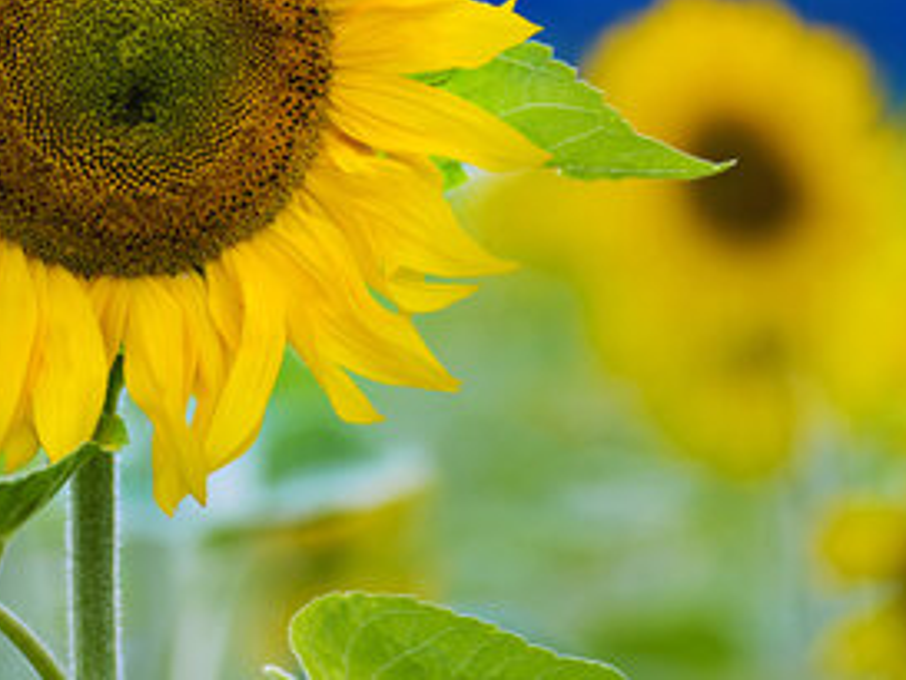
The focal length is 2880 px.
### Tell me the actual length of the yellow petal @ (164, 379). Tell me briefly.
The maximum extent of the yellow petal @ (164, 379) is roughly 2.2 inches.

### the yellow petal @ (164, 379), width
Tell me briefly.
The span of the yellow petal @ (164, 379) from edge to edge is 0.6 inches.

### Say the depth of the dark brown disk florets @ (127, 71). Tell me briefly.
The dark brown disk florets @ (127, 71) appears at a camera distance of 28.5 inches.

